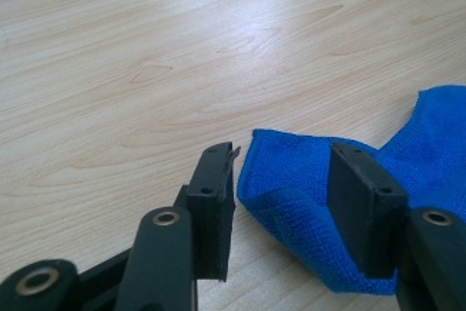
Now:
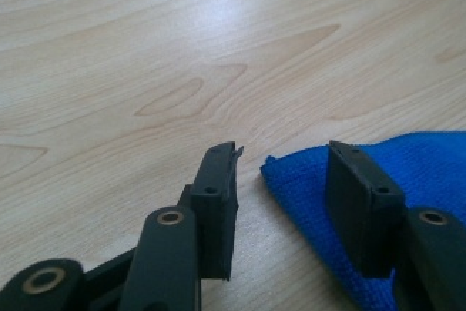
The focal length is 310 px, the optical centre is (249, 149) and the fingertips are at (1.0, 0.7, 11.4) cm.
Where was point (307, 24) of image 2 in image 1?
[320, 6]
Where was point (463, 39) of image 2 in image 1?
[434, 10]
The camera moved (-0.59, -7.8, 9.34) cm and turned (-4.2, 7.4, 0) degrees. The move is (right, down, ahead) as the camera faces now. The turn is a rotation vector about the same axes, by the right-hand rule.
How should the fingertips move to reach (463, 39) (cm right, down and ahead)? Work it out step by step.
Match in image 1: (434, 10)
Lens distortion: small
With the camera's turn undone = (434, 10) rotated by (4.2, -7.4, 0) degrees = (389, -8)
Parallax in x = 389 - 463 = -74 px
Pixels from centre = 389 - 249 = 140 px
Depth = (focal length · move right - pixels from centre · move ahead) / parallax = (310 · (-0.59) - 140 · 9.34) / (-74) = (-182.9 - 1307.6) / (-74) = -1490.5 / (-74) = 20.1 cm
Right of the camera = (x - centre x) · depth / focal length = (463 - 249) · 20.1 / 310 = 13.9 cm
Down from the camera = (y - centre y) · depth / focal length = (39 - 149) · 20.1 / 310 = -7.1 cm
From the fingertips = (right, down, depth) - fingertips = (13.9, -7.1, 20.1) - (1.0, 0.7, 11.4) = (12.9, -7.8, 8.7) cm
Would the fingertips close on that exact spot? no
